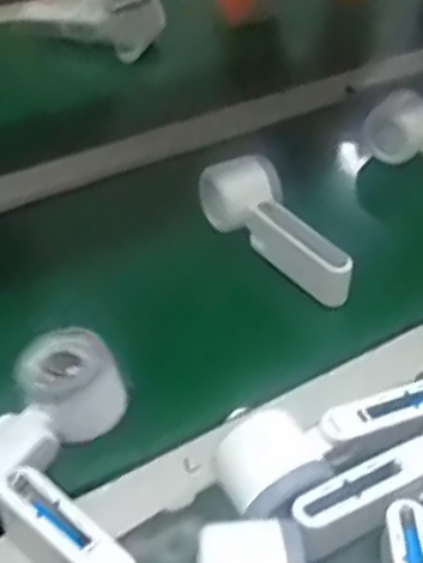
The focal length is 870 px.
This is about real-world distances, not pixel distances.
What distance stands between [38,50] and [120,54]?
0.385 ft

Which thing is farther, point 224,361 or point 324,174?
point 324,174

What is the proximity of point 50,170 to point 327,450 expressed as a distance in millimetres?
437

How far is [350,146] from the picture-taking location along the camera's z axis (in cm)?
82.6

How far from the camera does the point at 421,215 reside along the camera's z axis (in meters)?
0.825

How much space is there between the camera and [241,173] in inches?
28.20

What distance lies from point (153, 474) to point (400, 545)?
16.6cm

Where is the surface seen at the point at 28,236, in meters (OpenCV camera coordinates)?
(-0.305, -0.075, 1.477)

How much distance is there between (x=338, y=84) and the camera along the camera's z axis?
3.061 feet

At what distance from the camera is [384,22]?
46.11 inches

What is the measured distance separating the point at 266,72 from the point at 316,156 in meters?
0.323

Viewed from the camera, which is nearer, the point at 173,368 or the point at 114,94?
the point at 173,368

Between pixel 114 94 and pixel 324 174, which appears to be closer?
pixel 324 174

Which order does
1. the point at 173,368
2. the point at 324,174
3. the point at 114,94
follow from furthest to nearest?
the point at 114,94 → the point at 324,174 → the point at 173,368

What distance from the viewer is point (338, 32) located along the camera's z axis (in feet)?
3.888

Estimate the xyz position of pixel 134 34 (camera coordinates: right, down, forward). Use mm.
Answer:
(-83, -271, 969)

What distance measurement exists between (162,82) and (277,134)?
24.0 cm

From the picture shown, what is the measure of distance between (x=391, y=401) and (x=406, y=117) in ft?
1.148

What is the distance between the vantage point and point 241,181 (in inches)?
28.03

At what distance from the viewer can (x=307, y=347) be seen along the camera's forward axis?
0.654 metres

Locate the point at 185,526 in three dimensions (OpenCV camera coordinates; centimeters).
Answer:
(-1.5, 14.0, 49.4)

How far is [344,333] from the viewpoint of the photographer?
2.173 ft

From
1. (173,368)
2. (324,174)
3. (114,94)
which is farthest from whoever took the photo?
(114,94)
